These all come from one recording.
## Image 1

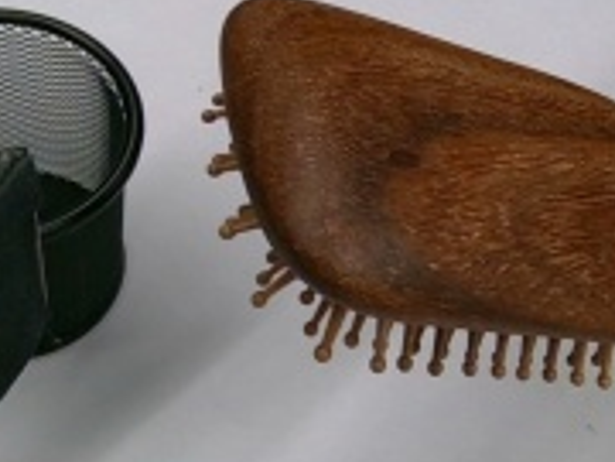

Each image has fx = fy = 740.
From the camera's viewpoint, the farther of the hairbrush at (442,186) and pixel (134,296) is pixel (134,296).
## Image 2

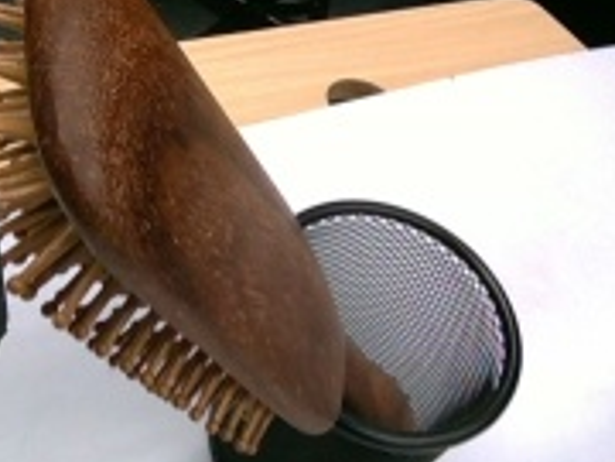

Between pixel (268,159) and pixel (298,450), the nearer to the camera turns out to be pixel (298,450).
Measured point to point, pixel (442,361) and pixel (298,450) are 3.0 inches apart.
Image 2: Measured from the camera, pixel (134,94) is 4.7 inches away.
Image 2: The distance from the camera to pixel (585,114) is 20.3 inches.
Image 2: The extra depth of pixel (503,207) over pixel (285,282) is 10.6 inches.
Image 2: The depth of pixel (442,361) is 11.2 inches.
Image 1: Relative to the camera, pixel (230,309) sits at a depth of 12.4 inches.
